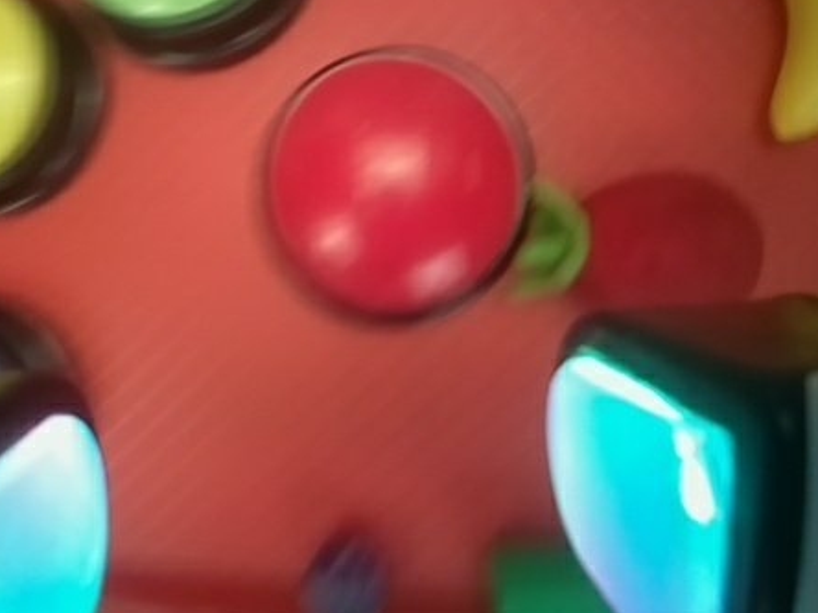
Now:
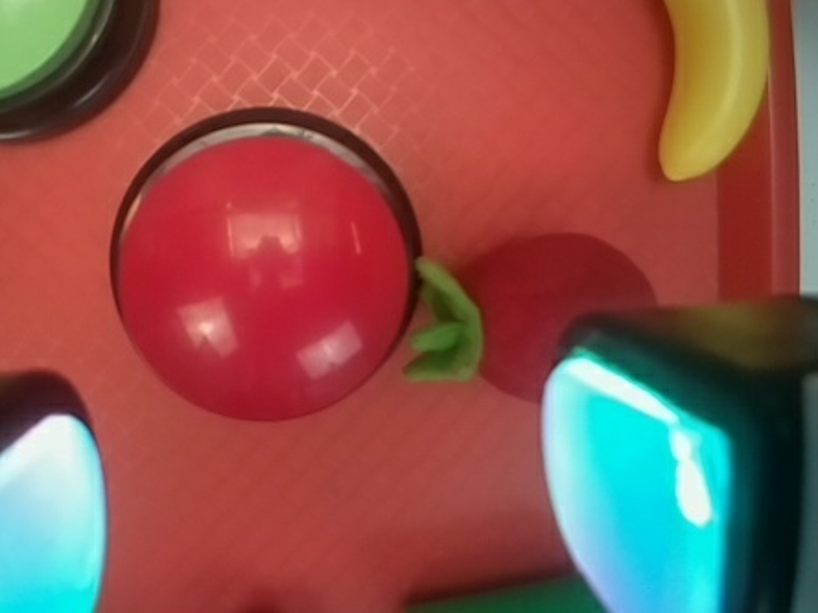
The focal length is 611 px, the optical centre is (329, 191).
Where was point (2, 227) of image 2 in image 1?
[171, 141]
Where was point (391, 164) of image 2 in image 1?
[514, 104]
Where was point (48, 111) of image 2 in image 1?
[223, 39]
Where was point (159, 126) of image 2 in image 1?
[309, 64]
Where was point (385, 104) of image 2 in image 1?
[509, 54]
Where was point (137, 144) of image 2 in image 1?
[289, 78]
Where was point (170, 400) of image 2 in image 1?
[294, 306]
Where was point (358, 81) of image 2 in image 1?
[487, 32]
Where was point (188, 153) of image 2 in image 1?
[337, 72]
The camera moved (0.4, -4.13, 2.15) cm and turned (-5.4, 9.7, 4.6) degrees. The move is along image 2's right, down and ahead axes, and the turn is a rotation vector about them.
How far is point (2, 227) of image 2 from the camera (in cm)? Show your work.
In image 1: (171, 141)
Lens distortion: small
With the camera's turn undone = (171, 141) rotated by (5.4, -9.7, -4.6) degrees = (46, 96)
Parallax in y = 96 - 227 = -131 px
Pixels from centre = 96 - 191 = -95 px
Depth = (focal length * move down - pixels from centre * move ahead) / parallax = (611 * (-4.13) - (-95) * 2.15) / (-131) = (-2523.43 - (-204.25)) / (-131) = -2319.18 / (-131) = 17.7 cm
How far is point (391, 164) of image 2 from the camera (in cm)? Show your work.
In image 1: (514, 104)
Lens distortion: small
With the camera's turn undone = (514, 104) rotated by (5.4, -9.7, -4.6) degrees = (398, 38)
Parallax in y = 38 - 164 = -126 px
Pixels from centre = 38 - 191 = -153 px
Depth = (focal length * move down - pixels from centre * move ahead) / parallax = (611 * (-4.13) - (-153) * 2.15) / (-126) = (-2523.43 - (-328.95)) / (-126) = -2194.48 / (-126) = 17.4 cm
